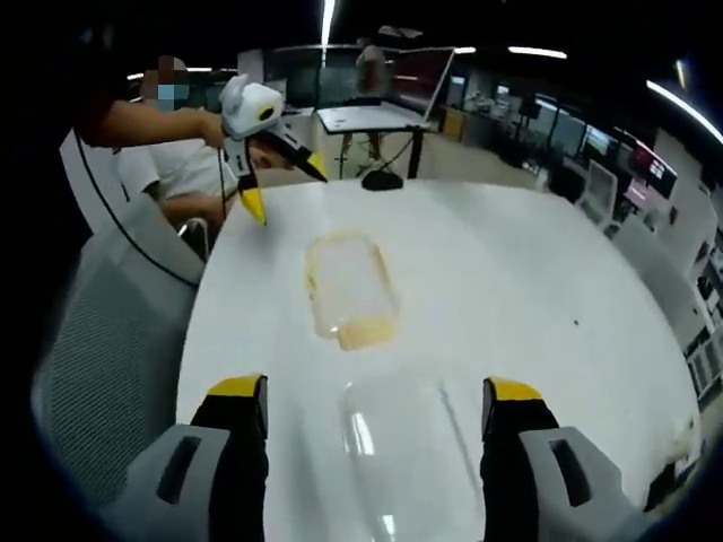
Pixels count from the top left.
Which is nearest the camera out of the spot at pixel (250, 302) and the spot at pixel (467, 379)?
spot at pixel (467, 379)
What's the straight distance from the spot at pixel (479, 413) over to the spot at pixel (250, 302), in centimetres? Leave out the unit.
30.7
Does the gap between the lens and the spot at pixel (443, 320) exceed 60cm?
no
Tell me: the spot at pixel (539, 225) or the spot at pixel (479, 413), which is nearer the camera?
spot at pixel (479, 413)
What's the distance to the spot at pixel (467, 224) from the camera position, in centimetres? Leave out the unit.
45.7
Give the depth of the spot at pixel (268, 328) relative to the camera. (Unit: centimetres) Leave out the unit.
26.3
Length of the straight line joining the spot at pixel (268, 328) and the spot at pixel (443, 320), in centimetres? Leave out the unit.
21.5
